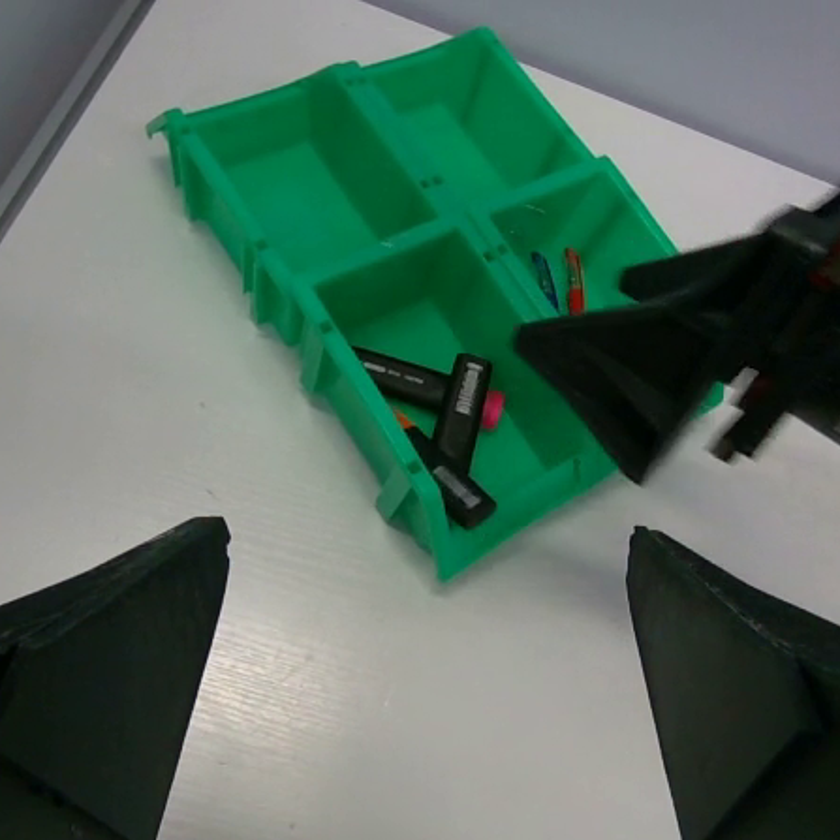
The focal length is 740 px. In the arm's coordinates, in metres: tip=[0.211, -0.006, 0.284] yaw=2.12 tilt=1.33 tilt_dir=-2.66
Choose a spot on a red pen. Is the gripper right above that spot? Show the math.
Red pen: at (575, 295)
Spot straight below the gripper: (306, 699)
Offset right in the picture ≈ 0.163 m
Offset up in the picture ≈ 0.281 m
Picture right, in the arm's axes = (cos(yaw), sin(yaw)) = (cos(2.12), sin(2.12)) = (-0.522, 0.853)
Picture up, in the arm's axes = (-sin(yaw), cos(yaw)) = (-0.853, -0.522)
Move = offset right · picture right + offset up · picture up = 0.163 · (-0.522, 0.853) + 0.281 · (-0.853, -0.522) = (-0.325, -0.008) m
Target = tip + move = (0.211, -0.006) + (-0.325, -0.008) = (-0.114, -0.014) m
Length of the move = √((-0.325)² + (-0.008)²) = 0.325 m
Lined up (within 0.02 m)? 0.325 ≥ 0.02, so no
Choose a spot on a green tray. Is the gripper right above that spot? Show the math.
Green tray: at (380, 198)
Spot straight below the gripper: (306, 699)
Offset right in the picture ≈ 0.015 m
Offset up in the picture ≈ 0.314 m
Picture right, in the arm's axes = (cos(yaw), sin(yaw)) = (cos(2.12), sin(2.12)) = (-0.522, 0.853)
Picture up, in the arm's axes = (-sin(yaw), cos(yaw)) = (-0.853, -0.522)
Move = offset right · picture right + offset up · picture up = 0.015 · (-0.522, 0.853) + 0.314 · (-0.853, -0.522) = (-0.276, -0.151) m
Target = tip + move = (0.211, -0.006) + (-0.276, -0.151) = (-0.065, -0.157) m
Length of the move = √((-0.276)² + (-0.151)²) = 0.315 m
Lined up (within 0.02 m)? 0.315 ≥ 0.02, so no
